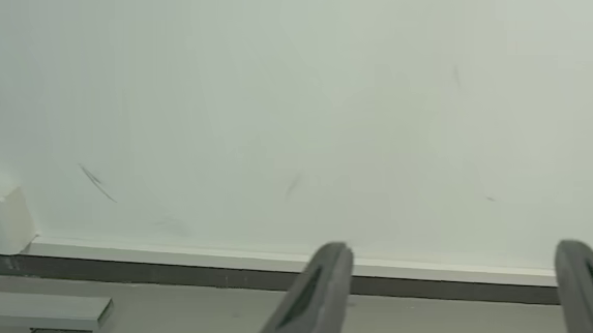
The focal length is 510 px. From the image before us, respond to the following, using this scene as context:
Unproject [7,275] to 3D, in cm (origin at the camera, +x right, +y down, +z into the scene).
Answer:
(-40.8, 16.2, 84.7)

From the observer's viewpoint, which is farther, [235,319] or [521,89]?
[235,319]

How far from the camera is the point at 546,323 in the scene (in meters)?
0.72

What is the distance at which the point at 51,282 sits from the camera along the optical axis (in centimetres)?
84.6

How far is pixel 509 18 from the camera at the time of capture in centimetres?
57.6

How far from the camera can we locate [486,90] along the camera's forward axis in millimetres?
620

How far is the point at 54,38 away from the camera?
27.59 inches

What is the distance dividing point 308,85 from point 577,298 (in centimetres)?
59.9

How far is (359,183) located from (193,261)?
280mm

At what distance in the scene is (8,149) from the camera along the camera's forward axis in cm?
78.6

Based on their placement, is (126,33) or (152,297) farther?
(152,297)

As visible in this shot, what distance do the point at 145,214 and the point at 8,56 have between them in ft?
0.81

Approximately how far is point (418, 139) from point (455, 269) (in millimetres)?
225

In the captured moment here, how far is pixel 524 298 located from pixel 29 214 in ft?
2.46

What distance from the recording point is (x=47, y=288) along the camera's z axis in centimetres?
83.4

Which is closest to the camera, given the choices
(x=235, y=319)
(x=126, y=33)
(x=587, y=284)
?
(x=587, y=284)

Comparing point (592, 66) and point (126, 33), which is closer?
point (592, 66)

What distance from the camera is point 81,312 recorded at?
2.286 ft

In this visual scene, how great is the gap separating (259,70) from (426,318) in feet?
1.42

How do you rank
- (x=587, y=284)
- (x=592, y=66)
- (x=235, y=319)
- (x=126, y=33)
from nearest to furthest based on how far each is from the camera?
(x=587, y=284)
(x=592, y=66)
(x=126, y=33)
(x=235, y=319)

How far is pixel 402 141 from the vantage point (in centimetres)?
67.5

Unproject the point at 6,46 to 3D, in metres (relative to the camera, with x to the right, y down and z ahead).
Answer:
(-0.332, -0.139, 0.717)

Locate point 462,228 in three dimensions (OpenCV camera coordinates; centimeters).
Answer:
(24.1, 9.0, 71.8)
